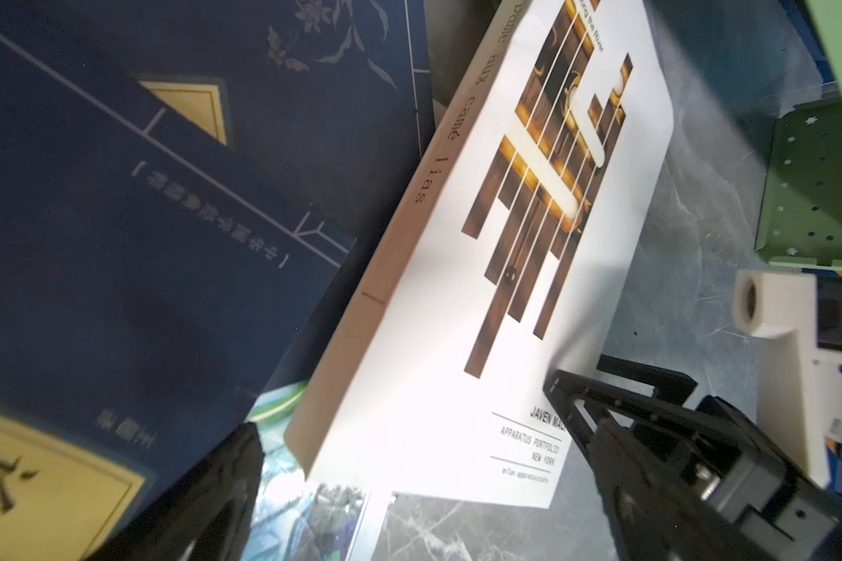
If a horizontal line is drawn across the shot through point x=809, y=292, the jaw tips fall below it.
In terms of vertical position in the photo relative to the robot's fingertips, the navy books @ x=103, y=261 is further up.
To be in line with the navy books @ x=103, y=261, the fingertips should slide 3.6 in to the left.
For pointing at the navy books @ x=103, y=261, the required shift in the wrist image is up.
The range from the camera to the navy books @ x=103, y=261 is 3.9 in.
